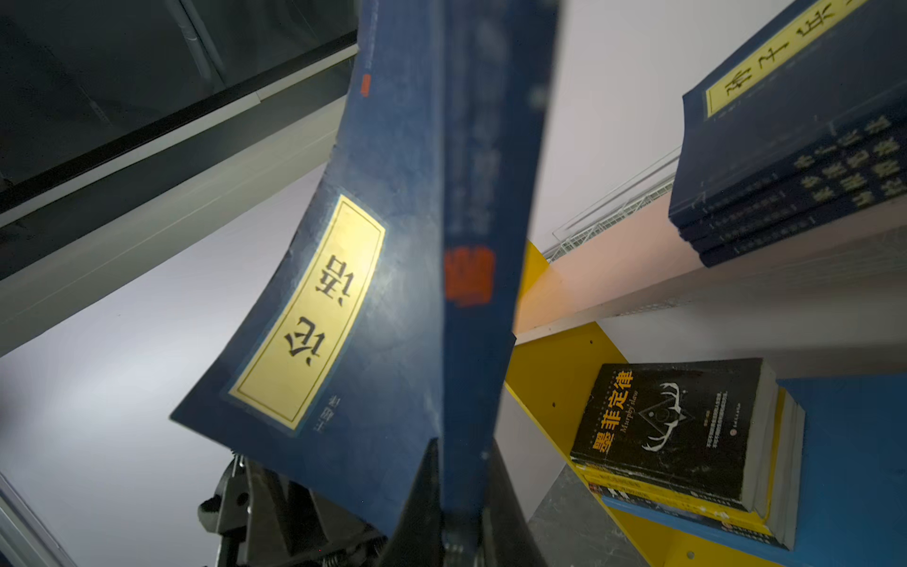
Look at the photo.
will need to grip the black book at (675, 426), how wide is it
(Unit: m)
around 0.15 m
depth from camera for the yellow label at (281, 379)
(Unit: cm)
around 14 cm
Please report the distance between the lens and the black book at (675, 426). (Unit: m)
around 0.36 m
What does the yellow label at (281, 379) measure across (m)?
around 0.03 m
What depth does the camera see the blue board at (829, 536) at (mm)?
around 263 mm
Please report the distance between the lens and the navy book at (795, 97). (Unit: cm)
around 15 cm
